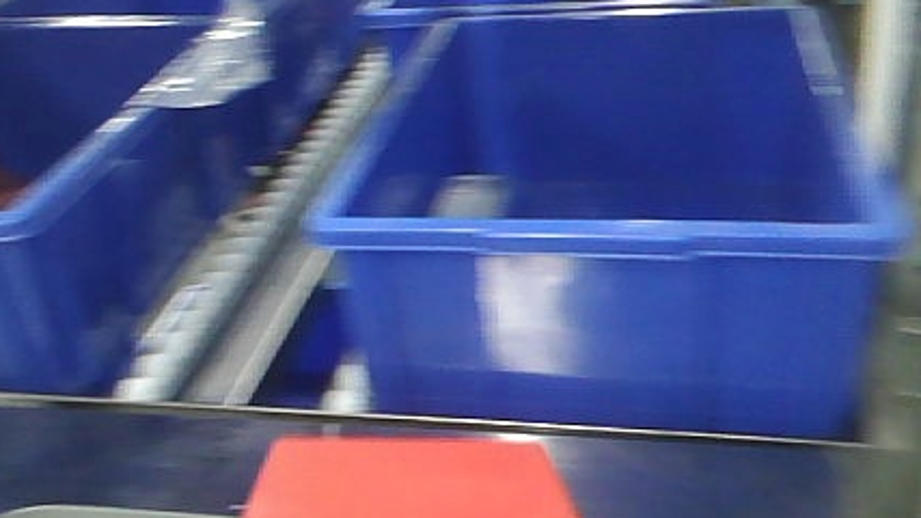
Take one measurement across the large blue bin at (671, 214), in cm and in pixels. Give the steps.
Real size ≈ 36.8 cm
Edge pixels: (323, 194), (907, 229)
Size in pixels = √((907 - 323)² + (229 - 194)²) = 585 px
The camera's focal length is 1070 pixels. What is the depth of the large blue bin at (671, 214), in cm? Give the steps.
Depth = focal length × real size / size in pixels = 1070 × 36.8 / 585 = 67.3 cm
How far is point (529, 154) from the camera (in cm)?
111.5
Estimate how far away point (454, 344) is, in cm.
72.4
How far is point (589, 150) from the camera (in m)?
1.112
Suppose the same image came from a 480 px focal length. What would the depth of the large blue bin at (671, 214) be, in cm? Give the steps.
Depth = focal length × real size / size in pixels = 480 × 36.8 / 585 = 30.2 cm
